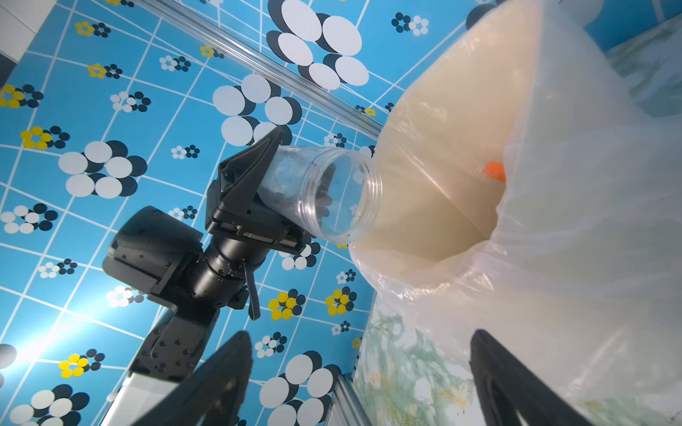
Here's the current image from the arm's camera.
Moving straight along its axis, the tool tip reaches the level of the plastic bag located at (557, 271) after 18mm.
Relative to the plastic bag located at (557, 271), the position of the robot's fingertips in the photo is lower.
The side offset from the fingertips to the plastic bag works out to 86mm to the right.
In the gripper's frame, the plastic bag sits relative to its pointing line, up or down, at 20mm up.
